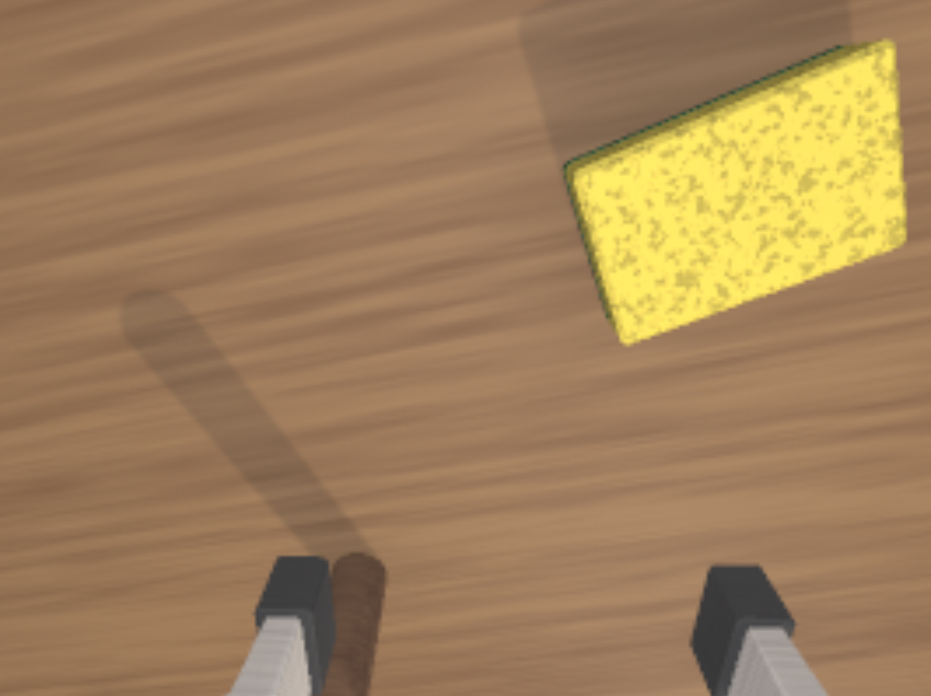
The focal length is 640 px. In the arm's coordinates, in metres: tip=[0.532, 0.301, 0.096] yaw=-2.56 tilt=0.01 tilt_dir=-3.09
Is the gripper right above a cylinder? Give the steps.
Cylinder: at (351, 655)
Where the gripper would land: (489, 354)
Offset right in the image ≈ -0.049 m
Offset up in the image ≈ -0.095 m
Image right, in the arm's axes = (cos(yaw), sin(yaw)) = (cos(-2.56), sin(-2.56)) = (-0.836, -0.549)
Image up, in the arm's axes = (-sin(yaw), cos(yaw)) = (0.549, -0.836)
Move = offset right · image right + offset up · image up = -0.049 · (-0.836, -0.549) + (-0.095) · (0.549, -0.836) = (-0.011, 0.106) m
Target = tip + move = (0.532, 0.301) + (-0.011, 0.106) = (0.521, 0.407) m
Length of the move = √((-0.011)² + 0.106²) = 0.107 m
Lined up (within 0.02 m)? 0.107 ≥ 0.02, so no
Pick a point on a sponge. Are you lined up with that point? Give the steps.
Sponge: at (747, 190)
Where the gripper would land: (489, 354)
Offset right in the image ≈ 0.071 m
Offset up in the image ≈ 0.061 m
Image right, in the arm's axes = (cos(yaw), sin(yaw)) = (cos(-2.56), sin(-2.56)) = (-0.836, -0.549)
Image up, in the arm's axes = (-sin(yaw), cos(yaw)) = (0.549, -0.836)
Move = offset right · image right + offset up · image up = 0.071 · (-0.836, -0.549) + 0.061 · (0.549, -0.836) = (-0.026, -0.090) m
Target = tip + move = (0.532, 0.301) + (-0.026, -0.090) = (0.506, 0.211) m
Length of the move = √((-0.026)² + (-0.090)²) = 0.094 m
Lined up (within 0.02 m)? 0.094 ≥ 0.02, so no
